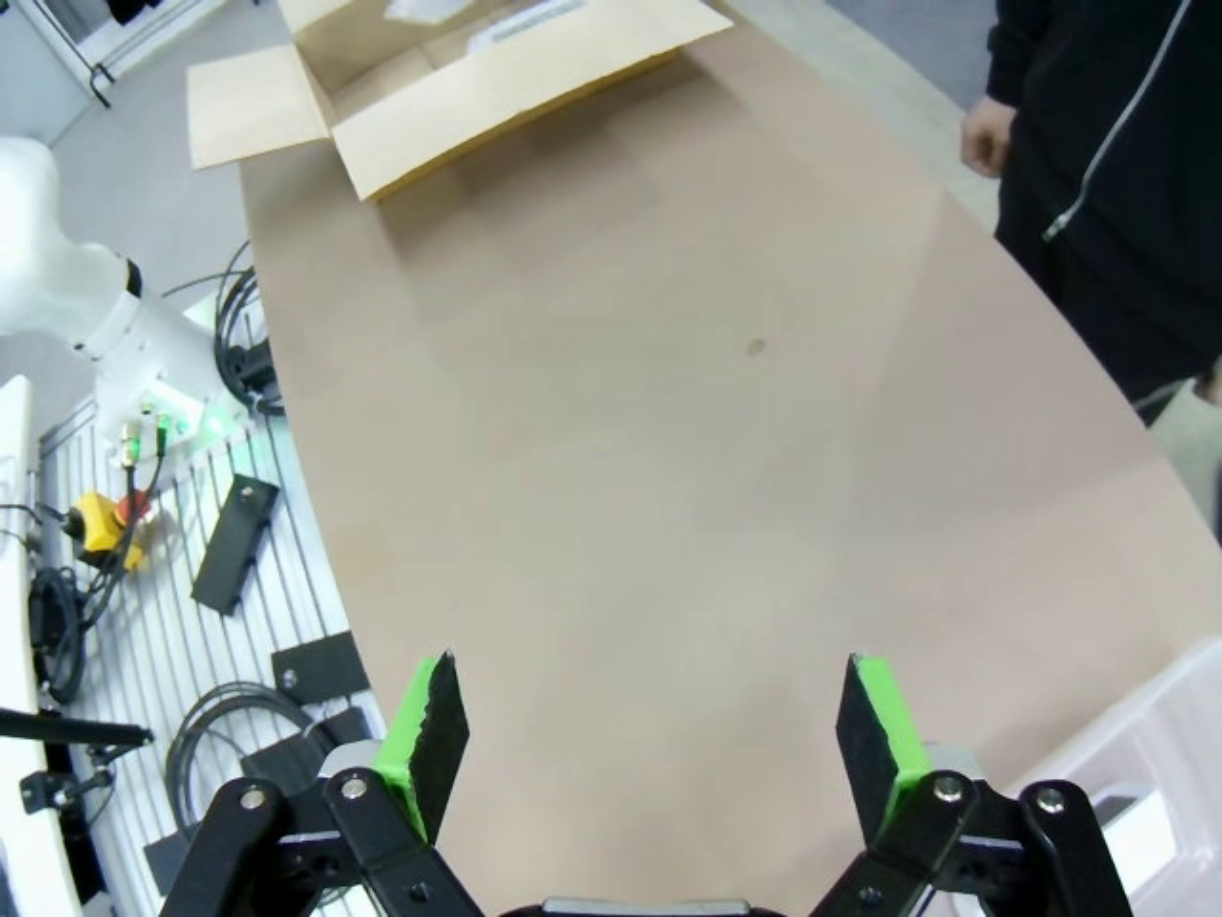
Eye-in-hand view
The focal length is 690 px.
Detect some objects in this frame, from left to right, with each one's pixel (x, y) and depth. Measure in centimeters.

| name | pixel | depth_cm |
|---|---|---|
| black rectangular plastic part | [165, 858] | 53.6 |
| black rectangular plastic part | [231, 549] | 63.9 |
| black rectangular plastic part | [293, 763] | 55.0 |
| black rectangular plastic part | [319, 671] | 58.8 |
| open cardboard box | [398, 100] | 49.3 |

